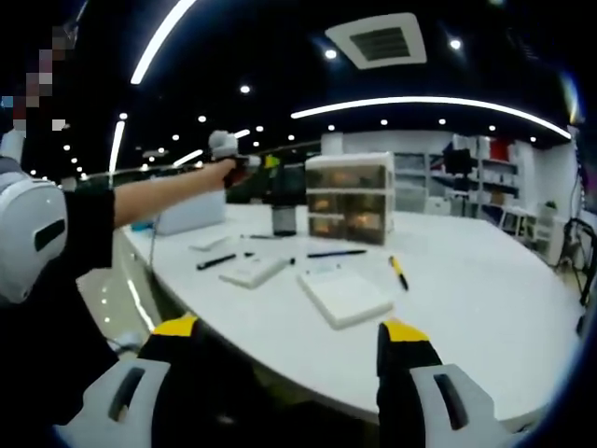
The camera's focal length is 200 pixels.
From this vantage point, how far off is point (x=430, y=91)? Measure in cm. Approximately 225.4 cm.
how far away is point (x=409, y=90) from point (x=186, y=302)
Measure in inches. It's about 163.8 in.
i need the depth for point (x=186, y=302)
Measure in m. Close to 0.257 m.
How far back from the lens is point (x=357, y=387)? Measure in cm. About 12.1 cm.
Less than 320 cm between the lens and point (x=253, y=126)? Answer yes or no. no
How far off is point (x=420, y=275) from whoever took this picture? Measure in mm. That's 299 mm.
